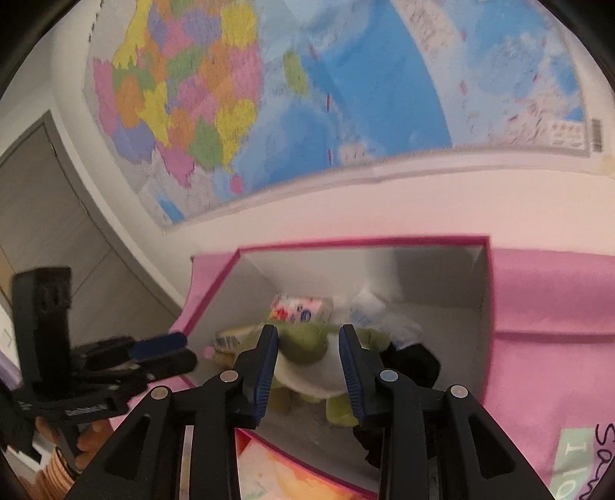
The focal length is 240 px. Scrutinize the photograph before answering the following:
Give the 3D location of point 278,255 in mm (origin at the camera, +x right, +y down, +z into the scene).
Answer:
(-35, -17, 272)

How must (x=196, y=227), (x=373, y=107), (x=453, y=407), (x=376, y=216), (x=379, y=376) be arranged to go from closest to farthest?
(x=453, y=407), (x=379, y=376), (x=373, y=107), (x=376, y=216), (x=196, y=227)

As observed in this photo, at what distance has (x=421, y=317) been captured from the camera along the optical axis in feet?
0.700

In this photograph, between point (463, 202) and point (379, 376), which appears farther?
point (463, 202)

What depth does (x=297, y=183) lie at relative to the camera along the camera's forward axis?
0.838ft

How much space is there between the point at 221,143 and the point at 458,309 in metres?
0.334

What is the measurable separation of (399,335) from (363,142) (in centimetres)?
17.7

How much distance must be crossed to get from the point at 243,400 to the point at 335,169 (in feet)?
0.695

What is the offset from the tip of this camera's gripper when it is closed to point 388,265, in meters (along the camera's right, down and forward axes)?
(0.069, -0.041, 0.074)

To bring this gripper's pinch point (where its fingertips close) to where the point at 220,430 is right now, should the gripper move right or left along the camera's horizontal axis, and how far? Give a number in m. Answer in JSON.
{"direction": "left", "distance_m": 0.025}

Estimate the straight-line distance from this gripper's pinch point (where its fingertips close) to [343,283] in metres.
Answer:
0.133

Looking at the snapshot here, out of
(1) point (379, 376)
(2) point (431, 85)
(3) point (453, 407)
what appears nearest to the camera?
(3) point (453, 407)

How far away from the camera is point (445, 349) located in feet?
0.593

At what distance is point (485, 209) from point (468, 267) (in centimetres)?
5.9

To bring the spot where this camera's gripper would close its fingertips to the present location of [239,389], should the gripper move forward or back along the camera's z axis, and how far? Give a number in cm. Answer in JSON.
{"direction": "back", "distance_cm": 5.5}

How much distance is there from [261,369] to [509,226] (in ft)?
0.739

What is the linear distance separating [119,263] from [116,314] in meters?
0.302

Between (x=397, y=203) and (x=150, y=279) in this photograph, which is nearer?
(x=397, y=203)

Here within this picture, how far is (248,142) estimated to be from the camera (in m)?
0.240

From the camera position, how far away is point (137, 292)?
113.5 cm

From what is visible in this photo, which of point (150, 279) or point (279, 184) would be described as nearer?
point (279, 184)

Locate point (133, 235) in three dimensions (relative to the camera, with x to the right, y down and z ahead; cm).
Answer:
(-95.9, -18.8, 102.7)

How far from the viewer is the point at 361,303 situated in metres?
0.239

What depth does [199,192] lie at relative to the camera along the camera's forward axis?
1.217 feet

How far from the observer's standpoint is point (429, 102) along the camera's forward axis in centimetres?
12.6

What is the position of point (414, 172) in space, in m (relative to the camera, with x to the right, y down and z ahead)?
(0.091, -0.085, 0.177)

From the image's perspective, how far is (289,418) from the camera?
20.6 centimetres
